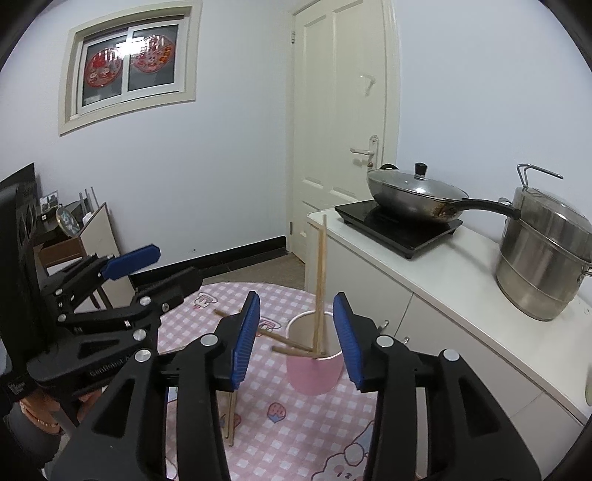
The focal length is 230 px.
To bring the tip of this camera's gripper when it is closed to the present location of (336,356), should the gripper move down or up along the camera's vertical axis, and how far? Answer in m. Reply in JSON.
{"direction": "down", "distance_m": 0.095}

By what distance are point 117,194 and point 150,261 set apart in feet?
4.97

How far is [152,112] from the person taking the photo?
1.10 m

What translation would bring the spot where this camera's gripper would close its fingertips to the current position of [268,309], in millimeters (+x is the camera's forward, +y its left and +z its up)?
(314, 55, -101)

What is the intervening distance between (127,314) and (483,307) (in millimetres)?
523

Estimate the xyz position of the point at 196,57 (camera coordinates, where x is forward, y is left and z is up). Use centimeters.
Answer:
(105.7, 66.2, 123.0)

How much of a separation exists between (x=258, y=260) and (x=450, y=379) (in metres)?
1.87

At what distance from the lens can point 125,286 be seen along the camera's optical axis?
4.053 ft

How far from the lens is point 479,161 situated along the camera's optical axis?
564 millimetres

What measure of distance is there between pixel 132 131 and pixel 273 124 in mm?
1021

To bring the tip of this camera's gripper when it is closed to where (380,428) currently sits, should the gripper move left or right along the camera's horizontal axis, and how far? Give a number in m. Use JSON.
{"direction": "right", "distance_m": 0.020}

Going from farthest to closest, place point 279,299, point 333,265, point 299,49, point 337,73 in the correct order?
point 299,49
point 337,73
point 333,265
point 279,299

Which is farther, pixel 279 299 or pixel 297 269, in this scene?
pixel 297 269

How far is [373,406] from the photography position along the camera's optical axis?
0.830 feet

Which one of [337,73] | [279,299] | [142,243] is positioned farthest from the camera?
[142,243]

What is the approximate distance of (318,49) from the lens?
1.04 metres

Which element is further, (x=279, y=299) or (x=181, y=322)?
(x=279, y=299)

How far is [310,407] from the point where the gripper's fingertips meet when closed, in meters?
0.24

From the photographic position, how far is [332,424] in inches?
9.16

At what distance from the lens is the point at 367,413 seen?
0.24 metres

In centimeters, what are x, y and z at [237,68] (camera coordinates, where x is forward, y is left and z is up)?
(122.5, 40.1, 119.9)

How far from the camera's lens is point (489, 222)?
0.59m

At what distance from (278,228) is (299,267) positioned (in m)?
0.39

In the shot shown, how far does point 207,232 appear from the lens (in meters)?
1.66

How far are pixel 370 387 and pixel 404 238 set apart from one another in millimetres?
500

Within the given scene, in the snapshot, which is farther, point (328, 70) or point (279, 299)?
point (328, 70)

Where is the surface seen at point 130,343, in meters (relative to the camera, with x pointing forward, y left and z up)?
(0.074, 0.072, -0.045)
